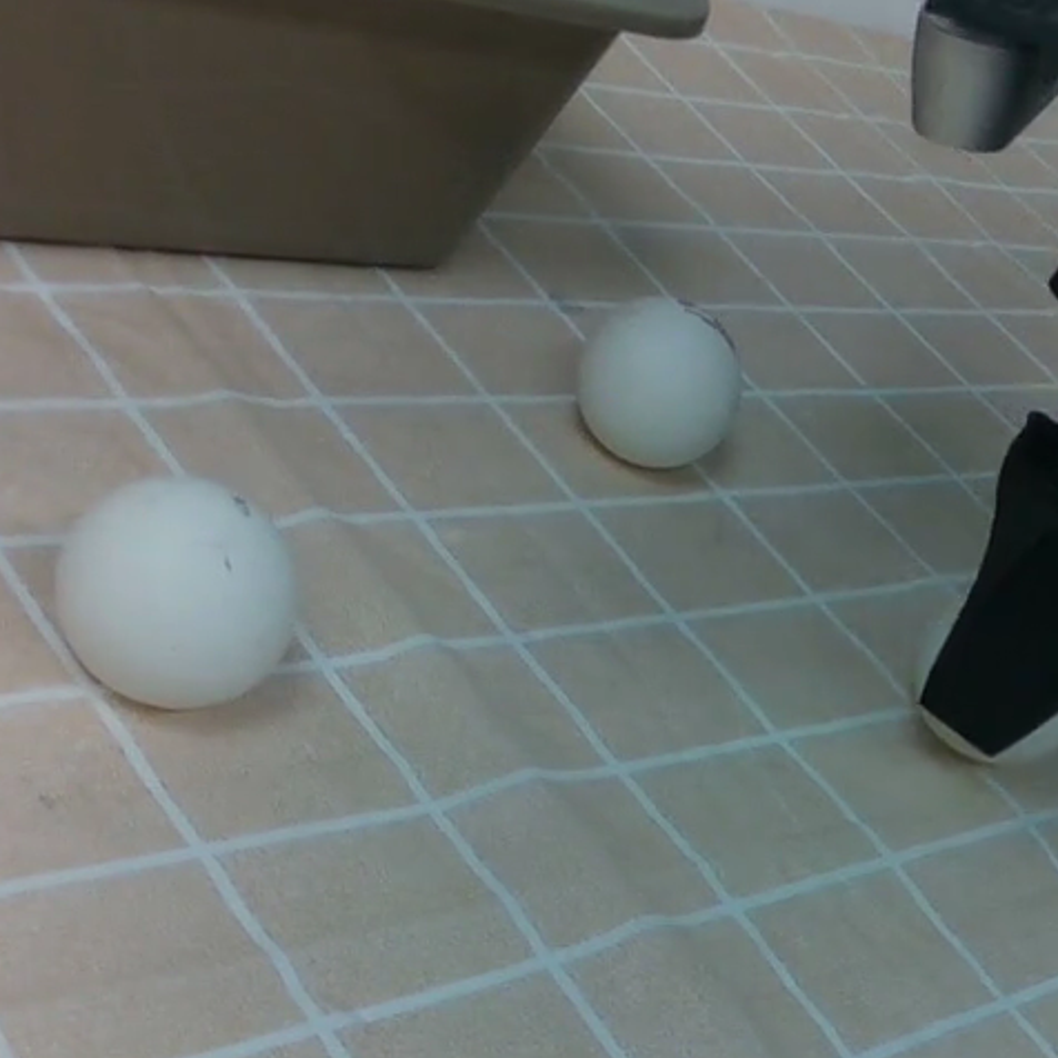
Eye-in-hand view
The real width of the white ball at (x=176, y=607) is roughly 3.8 cm.
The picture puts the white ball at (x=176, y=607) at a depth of 32.6 cm.
